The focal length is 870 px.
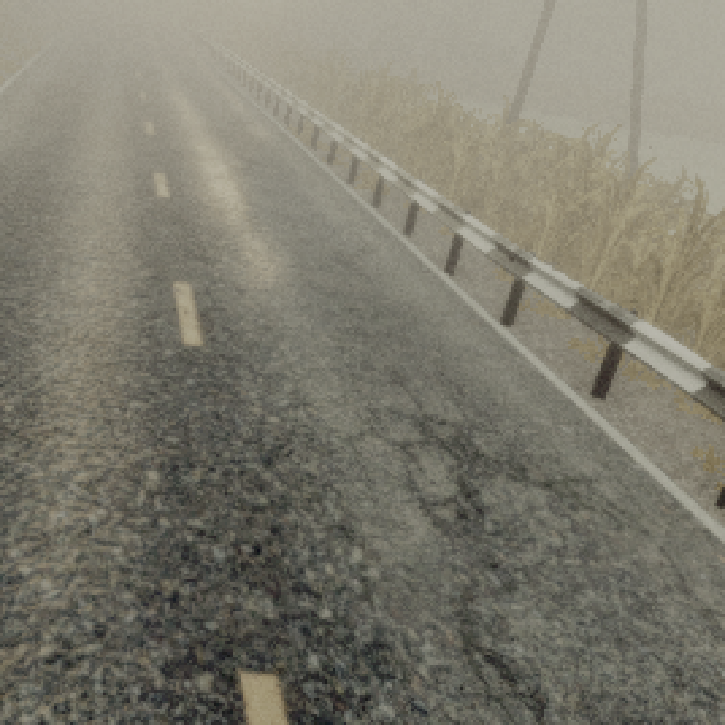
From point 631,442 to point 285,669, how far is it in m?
4.88

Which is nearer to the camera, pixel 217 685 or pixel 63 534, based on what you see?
pixel 217 685

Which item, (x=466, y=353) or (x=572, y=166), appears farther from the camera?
(x=572, y=166)

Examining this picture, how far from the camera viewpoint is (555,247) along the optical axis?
15.4 meters

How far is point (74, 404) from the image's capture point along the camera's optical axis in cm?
596

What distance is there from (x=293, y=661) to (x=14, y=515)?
1793 millimetres

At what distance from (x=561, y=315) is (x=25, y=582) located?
8.80 m

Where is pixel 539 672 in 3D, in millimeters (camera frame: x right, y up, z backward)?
(850, -1559, -4462)

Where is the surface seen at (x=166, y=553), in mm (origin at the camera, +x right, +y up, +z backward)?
(-1075, -1045, -4552)

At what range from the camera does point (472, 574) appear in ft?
16.9

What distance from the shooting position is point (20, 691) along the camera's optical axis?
11.1ft

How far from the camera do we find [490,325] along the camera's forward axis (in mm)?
10313

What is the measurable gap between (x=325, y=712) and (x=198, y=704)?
0.57m

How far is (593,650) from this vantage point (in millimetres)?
4788

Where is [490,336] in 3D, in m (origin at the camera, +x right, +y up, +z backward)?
(1.28, 0.23, -9.89)

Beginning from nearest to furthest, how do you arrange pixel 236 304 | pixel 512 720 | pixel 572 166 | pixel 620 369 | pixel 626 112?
pixel 512 720 → pixel 236 304 → pixel 620 369 → pixel 572 166 → pixel 626 112

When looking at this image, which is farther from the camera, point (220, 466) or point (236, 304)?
point (236, 304)

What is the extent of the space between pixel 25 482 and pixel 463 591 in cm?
262

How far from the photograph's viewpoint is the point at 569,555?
224 inches

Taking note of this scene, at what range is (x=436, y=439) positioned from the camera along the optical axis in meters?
6.86

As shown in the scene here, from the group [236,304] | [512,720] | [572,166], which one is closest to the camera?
[512,720]

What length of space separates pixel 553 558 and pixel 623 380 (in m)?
4.78
